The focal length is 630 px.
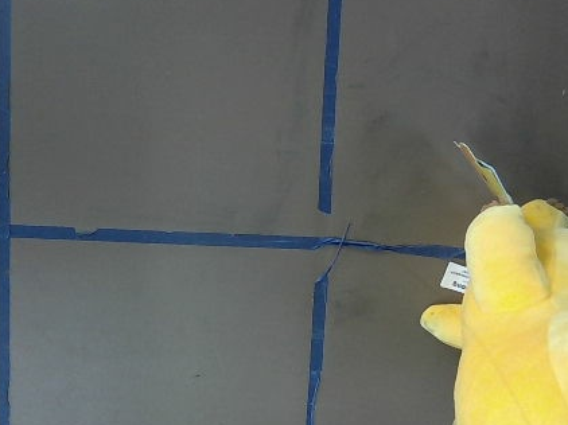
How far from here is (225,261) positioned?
47.6 cm

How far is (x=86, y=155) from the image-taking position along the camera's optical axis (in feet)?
1.54

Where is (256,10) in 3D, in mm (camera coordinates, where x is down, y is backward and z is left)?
(-148, -465, 20)

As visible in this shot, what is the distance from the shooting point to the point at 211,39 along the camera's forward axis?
0.47m

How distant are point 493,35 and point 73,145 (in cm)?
32.2

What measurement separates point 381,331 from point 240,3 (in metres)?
0.27

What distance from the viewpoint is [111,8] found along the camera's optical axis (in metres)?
0.46

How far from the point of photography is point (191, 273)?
0.48 meters

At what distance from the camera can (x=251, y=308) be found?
0.48 meters

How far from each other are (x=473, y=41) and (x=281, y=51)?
5.56 inches

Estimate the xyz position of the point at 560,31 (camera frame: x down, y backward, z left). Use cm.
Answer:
(-13.4, -46.7, -20.4)

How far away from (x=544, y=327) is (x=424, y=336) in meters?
0.17

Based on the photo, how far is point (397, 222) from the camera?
0.47m

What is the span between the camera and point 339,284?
47.7 centimetres

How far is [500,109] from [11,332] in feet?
1.34

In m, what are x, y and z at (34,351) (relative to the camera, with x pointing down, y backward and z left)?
(0.108, -0.479, 0.193)

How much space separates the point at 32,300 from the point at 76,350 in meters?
0.05

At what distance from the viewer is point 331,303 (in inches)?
18.81
